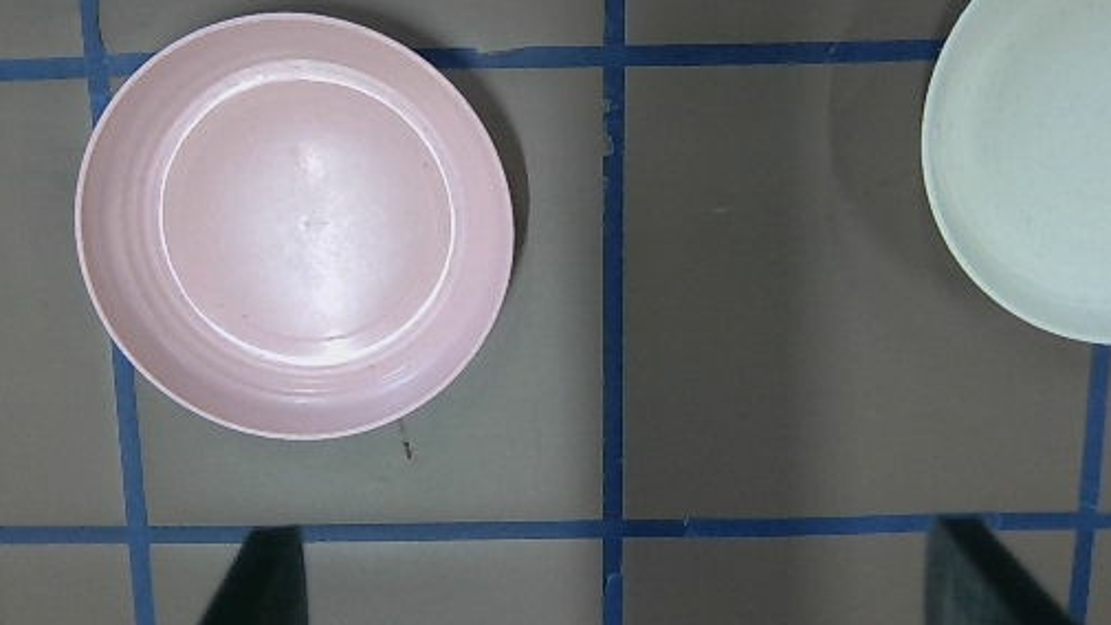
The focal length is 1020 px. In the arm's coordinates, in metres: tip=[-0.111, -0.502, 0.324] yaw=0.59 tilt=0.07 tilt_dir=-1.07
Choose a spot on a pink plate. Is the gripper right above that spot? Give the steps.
Pink plate: at (293, 225)
Going straight down, the gripper lands at: (560, 175)
Error right in the image ≈ -0.130 m
Error up in the image ≈ -0.023 m
Image right, in the arm's axes = (cos(yaw), sin(yaw)) = (cos(0.59), sin(0.59)) = (0.831, 0.556)
Image up, in the arm's axes = (-sin(yaw), cos(yaw)) = (-0.556, 0.831)
Move = error right · image right + error up · image up = -0.130 · (0.831, 0.556) + (-0.023) · (-0.556, 0.831) = (-0.095, -0.091) m
Target = tip + move = (-0.111, -0.502) + (-0.095, -0.091) = (-0.206, -0.593) m
Length of the move = √((-0.095)² + (-0.091)²) = 0.132 m
Lined up (within 0.02 m)? 0.132 ≥ 0.02, so no
